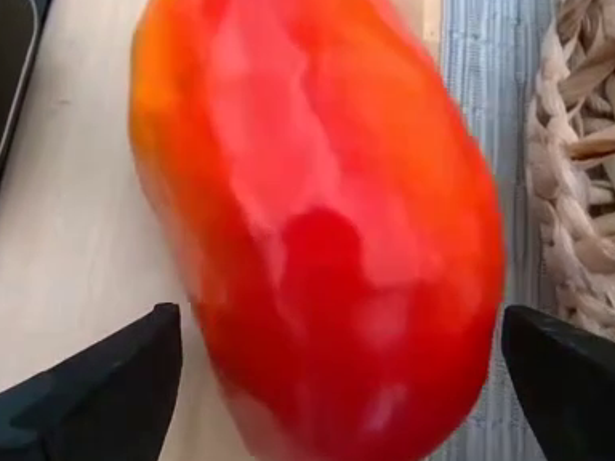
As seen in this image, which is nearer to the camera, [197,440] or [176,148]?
[176,148]

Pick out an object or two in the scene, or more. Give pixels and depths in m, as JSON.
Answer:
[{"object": "red-orange fruit", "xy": [314, 184], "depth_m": 0.080}]

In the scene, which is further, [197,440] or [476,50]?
[476,50]

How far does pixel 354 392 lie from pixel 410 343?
12mm

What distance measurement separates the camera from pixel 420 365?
0.080 m

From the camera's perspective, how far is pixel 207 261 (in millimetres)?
86

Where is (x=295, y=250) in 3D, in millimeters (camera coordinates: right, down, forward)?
(-2, 3, 79)

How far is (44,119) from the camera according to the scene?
120 millimetres

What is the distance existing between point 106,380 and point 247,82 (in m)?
0.050

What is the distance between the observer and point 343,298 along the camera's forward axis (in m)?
0.078

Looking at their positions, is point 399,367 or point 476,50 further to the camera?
point 476,50

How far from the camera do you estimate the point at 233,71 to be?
85mm

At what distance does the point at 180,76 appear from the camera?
0.087 meters

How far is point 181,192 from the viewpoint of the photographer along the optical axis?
87 millimetres

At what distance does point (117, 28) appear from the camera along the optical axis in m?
0.130

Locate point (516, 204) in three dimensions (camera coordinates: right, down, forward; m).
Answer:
(0.052, -0.007, 0.130)

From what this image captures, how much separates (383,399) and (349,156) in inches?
1.49
